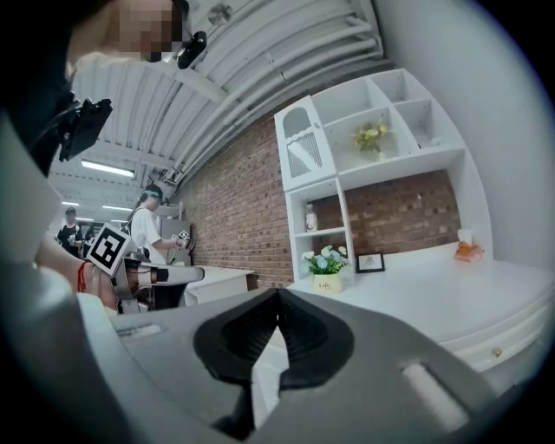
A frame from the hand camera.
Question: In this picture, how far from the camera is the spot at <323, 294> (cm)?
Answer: The camera is 44.8cm from the spot at <323, 294>.

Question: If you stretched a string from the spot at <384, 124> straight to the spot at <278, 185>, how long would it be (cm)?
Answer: Around 90.0cm.

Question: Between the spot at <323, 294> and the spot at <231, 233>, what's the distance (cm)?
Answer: The distance is about 124.4cm.

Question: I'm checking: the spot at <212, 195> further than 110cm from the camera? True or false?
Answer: true

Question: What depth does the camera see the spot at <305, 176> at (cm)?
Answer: 65.8cm.

